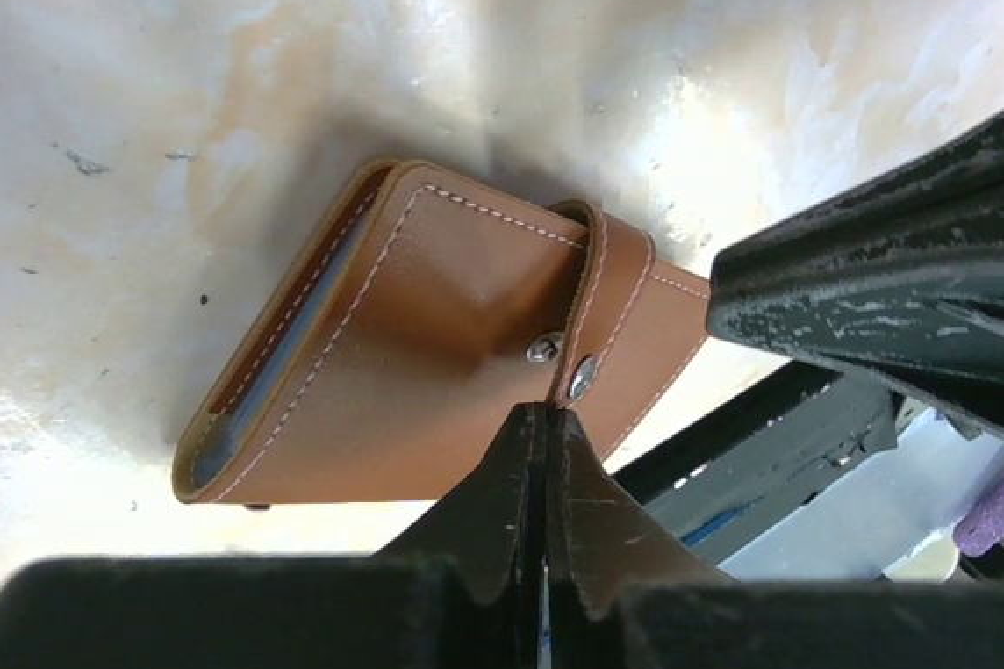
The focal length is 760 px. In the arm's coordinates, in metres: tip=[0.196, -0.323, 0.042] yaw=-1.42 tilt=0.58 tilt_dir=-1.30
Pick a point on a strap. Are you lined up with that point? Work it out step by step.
Strap: at (620, 246)
Going straight down, the gripper lands at: (505, 382)
Gap right in the picture ≈ 0.024 m
Gap up in the picture ≈ 0.029 m
Picture right, in the arm's axes = (cos(yaw), sin(yaw)) = (cos(-1.42), sin(-1.42)) = (0.150, -0.989)
Picture up, in the arm's axes = (-sin(yaw), cos(yaw)) = (0.989, 0.150)
Move = gap right × picture right + gap up × picture up = 0.024 × (0.150, -0.989) + 0.029 × (0.989, 0.150) = (0.032, -0.019) m
Goal = tip + move = (0.196, -0.323) + (0.032, -0.019) = (0.228, -0.342) m
Distance to move = √(0.032² + (-0.019)²) = 0.037 m
Lined up (within 0.02 m)? 0.037 ≥ 0.02, so no
